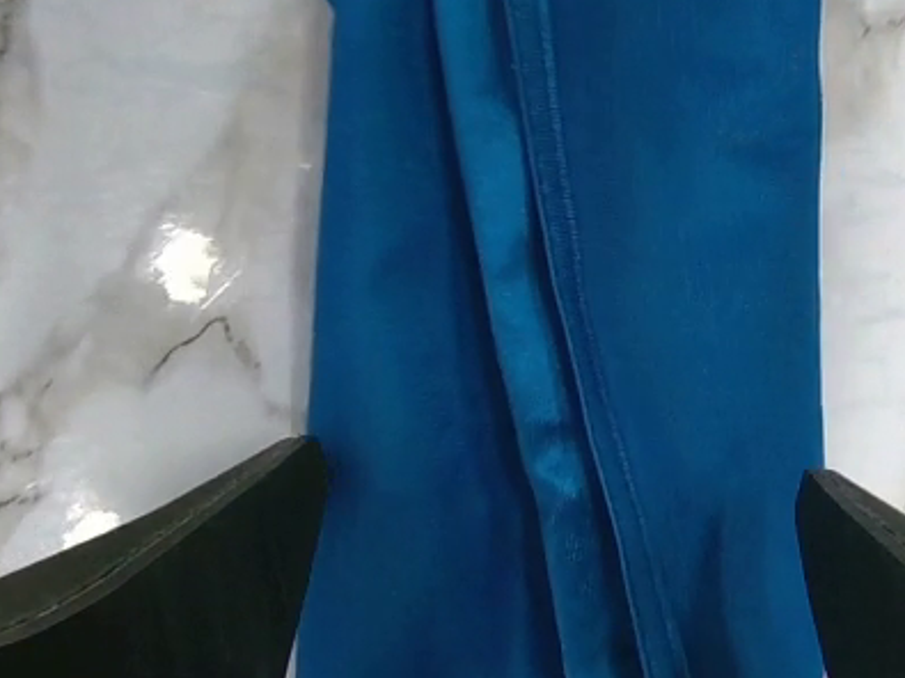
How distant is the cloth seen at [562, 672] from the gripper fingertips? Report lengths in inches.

about 1.7 in

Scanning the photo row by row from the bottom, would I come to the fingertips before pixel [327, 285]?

yes

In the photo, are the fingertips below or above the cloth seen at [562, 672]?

above

